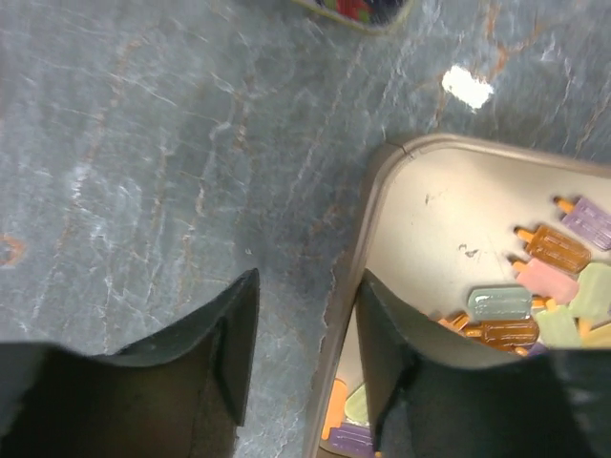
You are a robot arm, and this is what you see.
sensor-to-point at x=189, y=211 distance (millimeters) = 187
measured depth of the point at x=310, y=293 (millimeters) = 194
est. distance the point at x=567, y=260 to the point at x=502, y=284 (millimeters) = 31
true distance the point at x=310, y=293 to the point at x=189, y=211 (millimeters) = 74
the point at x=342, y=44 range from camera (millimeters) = 162
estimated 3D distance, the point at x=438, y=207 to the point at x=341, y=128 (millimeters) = 58
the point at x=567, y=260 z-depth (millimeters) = 175
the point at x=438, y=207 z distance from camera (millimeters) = 174
